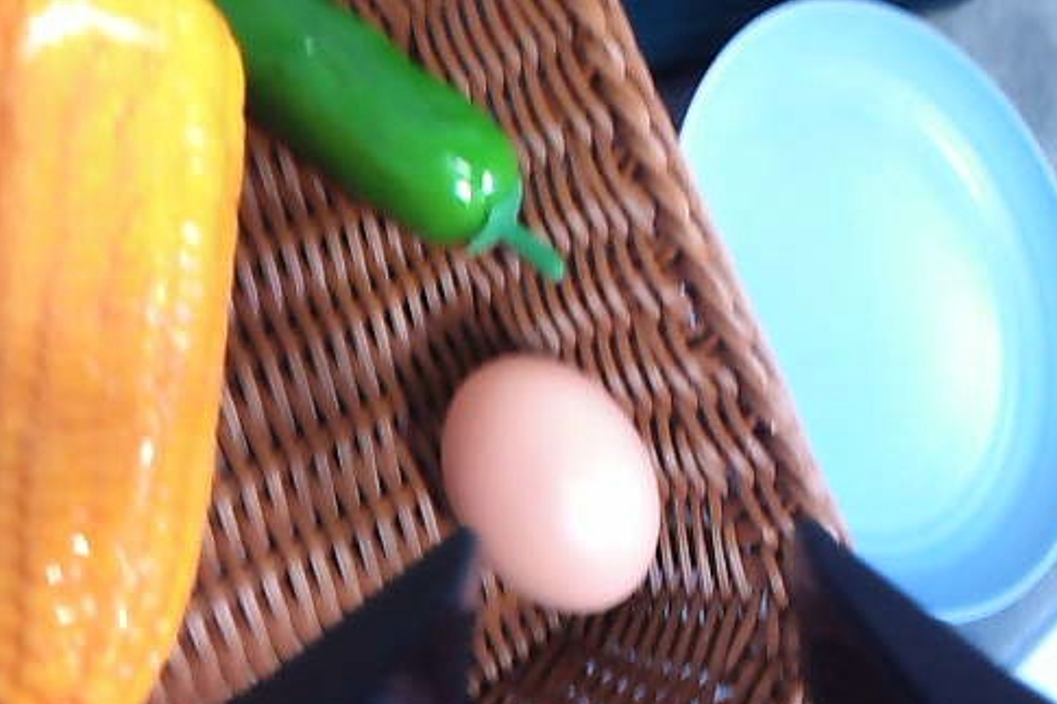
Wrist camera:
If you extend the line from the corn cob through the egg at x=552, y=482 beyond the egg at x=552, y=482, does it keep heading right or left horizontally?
right

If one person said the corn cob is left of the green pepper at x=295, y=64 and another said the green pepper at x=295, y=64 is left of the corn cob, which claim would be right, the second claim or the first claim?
the first claim

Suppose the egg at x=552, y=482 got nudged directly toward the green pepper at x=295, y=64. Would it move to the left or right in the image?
left

